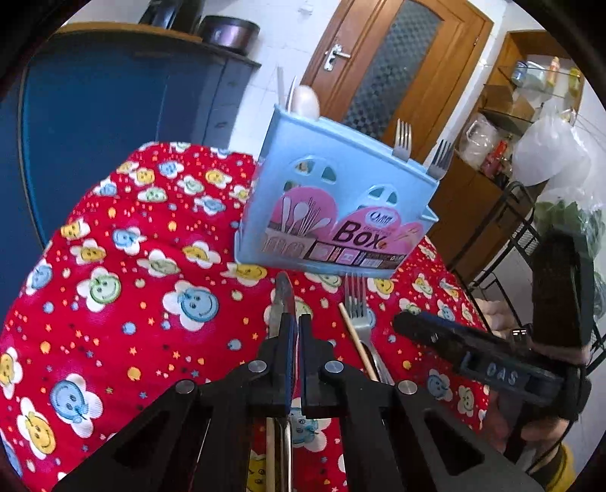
farther target (pixel column 464, row 221, pixel column 457, row 310) - Pixel column 464, row 221.
more remote of pixel column 282, row 112 and pixel column 377, row 125 - Pixel column 377, row 125.
which farther pixel column 414, row 277 vs pixel column 411, row 117 - Pixel column 411, row 117.
